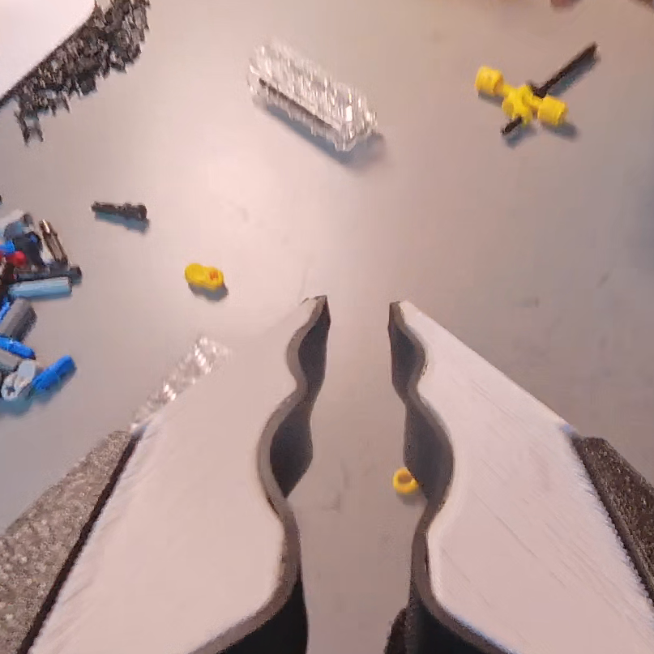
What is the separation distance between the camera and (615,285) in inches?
9.24

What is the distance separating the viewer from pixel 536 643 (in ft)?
0.210

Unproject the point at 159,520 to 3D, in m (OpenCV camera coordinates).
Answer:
(-0.021, 0.025, 0.082)

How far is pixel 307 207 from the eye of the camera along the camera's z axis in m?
0.278

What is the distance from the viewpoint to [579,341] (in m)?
0.223

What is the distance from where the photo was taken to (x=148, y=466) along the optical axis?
91 millimetres

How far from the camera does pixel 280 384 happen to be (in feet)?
0.353

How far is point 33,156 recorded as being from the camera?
0.319 m

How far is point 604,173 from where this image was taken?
26.8 centimetres

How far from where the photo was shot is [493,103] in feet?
0.991
